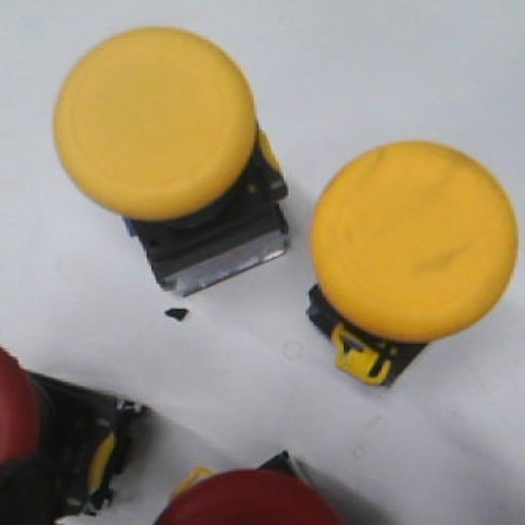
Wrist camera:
Is the yellow button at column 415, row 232 slimmer than 2 cm? (Y/N)
Answer: N
what sideways direction should the yellow button move in to be centred in the image horizontally?
Answer: Left
